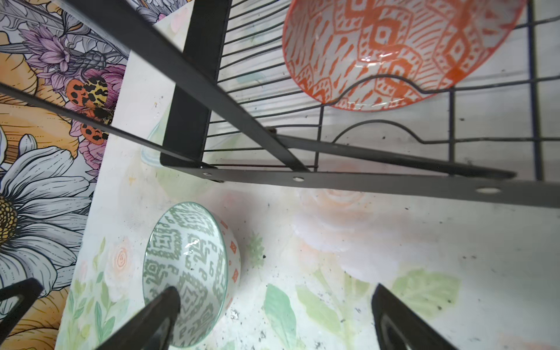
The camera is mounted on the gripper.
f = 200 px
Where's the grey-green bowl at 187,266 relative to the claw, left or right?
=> left
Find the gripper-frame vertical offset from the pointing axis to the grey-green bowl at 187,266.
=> 9.6 centimeters down
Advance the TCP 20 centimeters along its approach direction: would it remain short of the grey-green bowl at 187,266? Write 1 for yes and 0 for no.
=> 0
